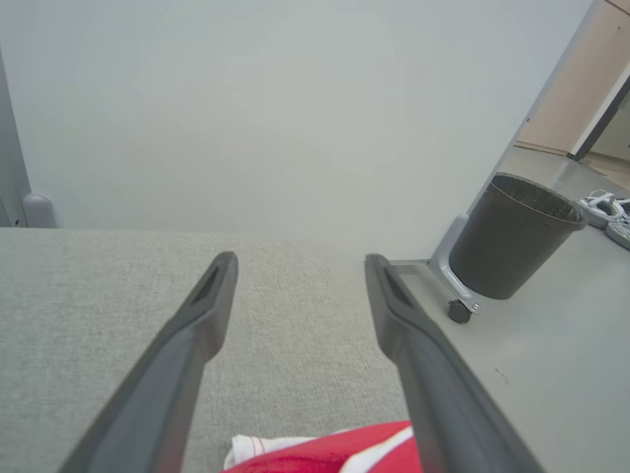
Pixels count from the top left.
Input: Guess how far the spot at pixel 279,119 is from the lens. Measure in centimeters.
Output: It's 55.0 cm away.
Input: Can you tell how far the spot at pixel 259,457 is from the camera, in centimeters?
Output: Maybe 16.2 cm.
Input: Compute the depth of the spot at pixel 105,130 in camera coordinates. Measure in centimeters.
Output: I'd say 46.2 cm.
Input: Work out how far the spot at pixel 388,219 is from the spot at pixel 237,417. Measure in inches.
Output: I'd say 25.8 in.
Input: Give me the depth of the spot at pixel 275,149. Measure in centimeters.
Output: Depth: 57.9 cm.
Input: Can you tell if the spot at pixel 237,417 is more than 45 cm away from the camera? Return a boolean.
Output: False
